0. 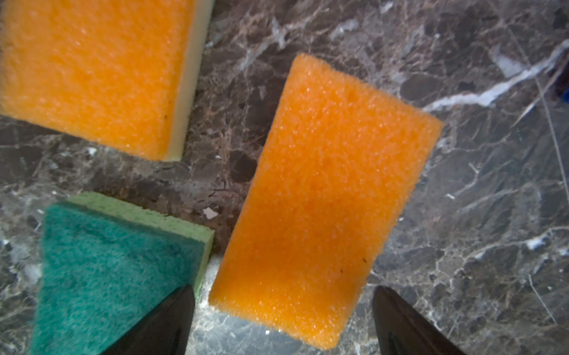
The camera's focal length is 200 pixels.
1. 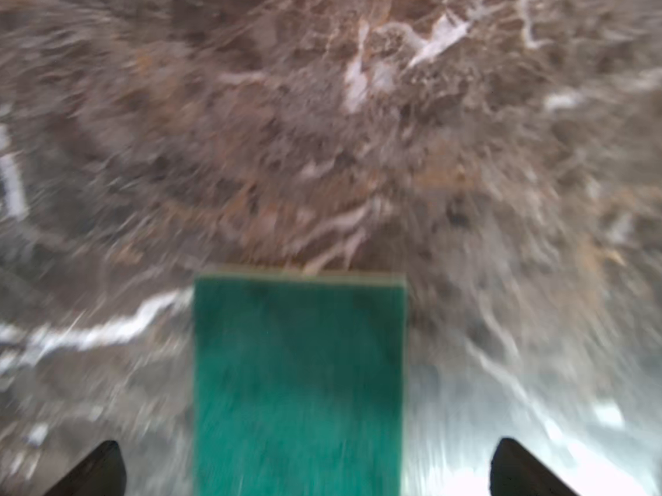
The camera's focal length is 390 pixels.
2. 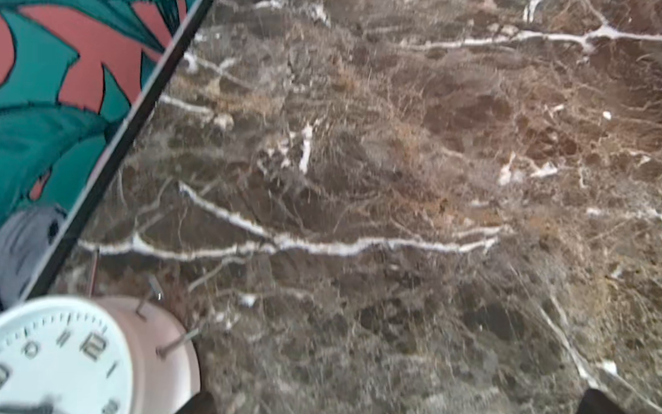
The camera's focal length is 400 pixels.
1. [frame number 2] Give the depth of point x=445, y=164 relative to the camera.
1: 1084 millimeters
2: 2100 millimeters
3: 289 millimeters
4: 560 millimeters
3
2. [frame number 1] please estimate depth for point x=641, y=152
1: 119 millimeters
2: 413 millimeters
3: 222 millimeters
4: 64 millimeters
1
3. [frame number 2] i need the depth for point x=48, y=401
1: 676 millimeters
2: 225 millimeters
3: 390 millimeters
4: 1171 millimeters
2
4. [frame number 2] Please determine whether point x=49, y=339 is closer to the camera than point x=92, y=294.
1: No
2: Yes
2
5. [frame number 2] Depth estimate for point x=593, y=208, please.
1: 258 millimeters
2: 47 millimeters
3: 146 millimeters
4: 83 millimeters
1
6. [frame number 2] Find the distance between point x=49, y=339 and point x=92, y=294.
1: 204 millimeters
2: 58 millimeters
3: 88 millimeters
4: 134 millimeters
2
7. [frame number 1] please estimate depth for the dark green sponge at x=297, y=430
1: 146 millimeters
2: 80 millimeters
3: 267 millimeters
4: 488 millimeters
1
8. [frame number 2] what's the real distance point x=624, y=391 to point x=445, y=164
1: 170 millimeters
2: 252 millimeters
1
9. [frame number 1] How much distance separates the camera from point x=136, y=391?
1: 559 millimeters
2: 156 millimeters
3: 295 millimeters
2
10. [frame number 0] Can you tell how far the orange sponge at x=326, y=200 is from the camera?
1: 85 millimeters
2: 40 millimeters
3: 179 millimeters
1
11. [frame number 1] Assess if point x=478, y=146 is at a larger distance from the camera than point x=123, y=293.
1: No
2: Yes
1
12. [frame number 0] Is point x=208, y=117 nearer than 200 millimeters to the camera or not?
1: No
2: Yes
2
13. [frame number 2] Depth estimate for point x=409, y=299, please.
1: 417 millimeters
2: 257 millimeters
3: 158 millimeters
2
